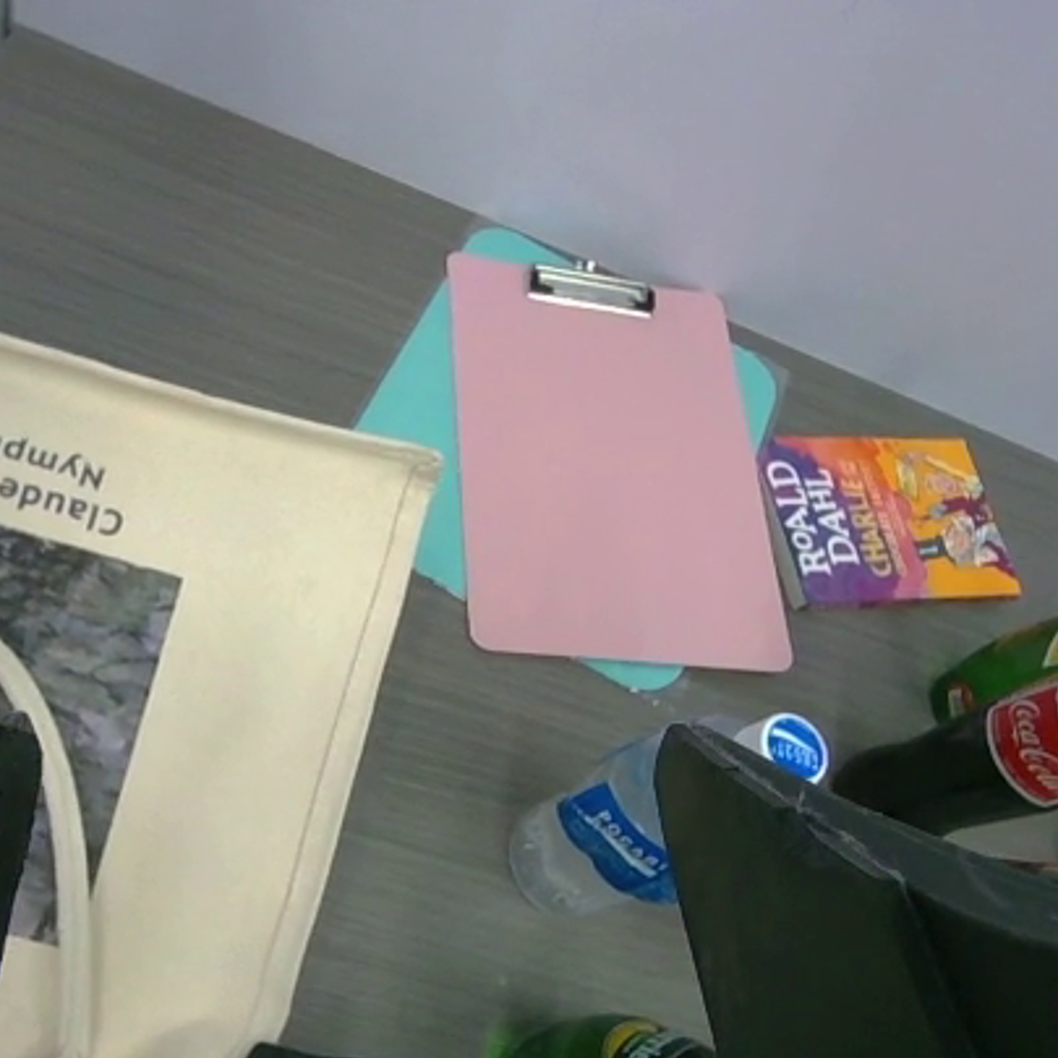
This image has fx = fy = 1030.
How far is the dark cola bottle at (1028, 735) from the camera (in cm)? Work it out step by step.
Physical span ~ 5.9 cm
Edge pixels: (1015, 694), (1052, 808)
Span in the image = sqrt((1052 - 1015)**2 + (808 - 694)**2) = 120 px
Distance = focal length * physical span / span in the image = 1030 * 5.9 / 120 = 50.6 cm
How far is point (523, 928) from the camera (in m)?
0.54
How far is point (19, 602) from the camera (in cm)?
43.2
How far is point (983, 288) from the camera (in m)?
0.71
